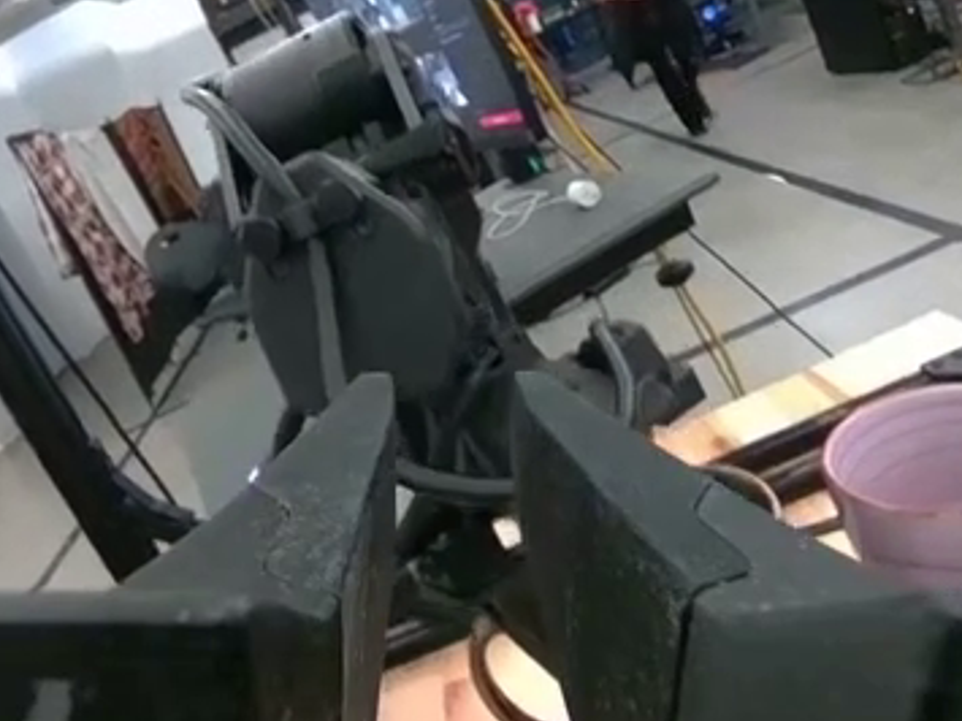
is the cup seen at (960, 464) more right than the gripper fingers
A. Yes
B. No
A
How much more forward travel do the fingers need to be level with the cup seen at (960, 464)?
A. 46.2 centimeters
B. 68.6 centimeters
C. 21.0 centimeters
D. 31.1 centimeters
C
